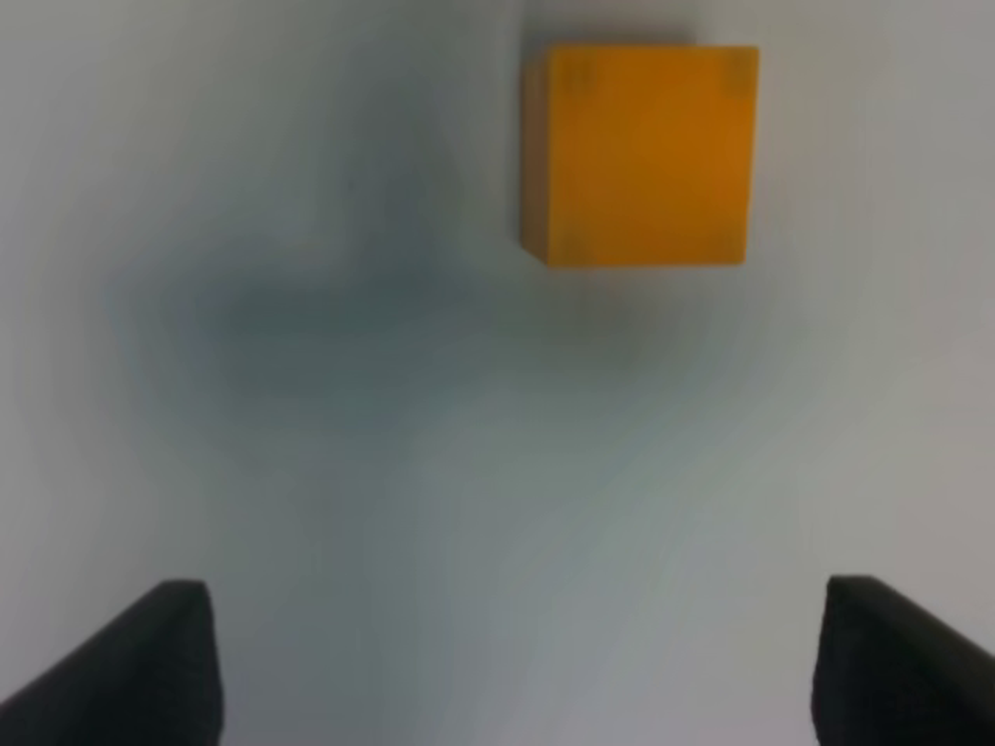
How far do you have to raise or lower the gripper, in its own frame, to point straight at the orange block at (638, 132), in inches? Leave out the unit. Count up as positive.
1.9
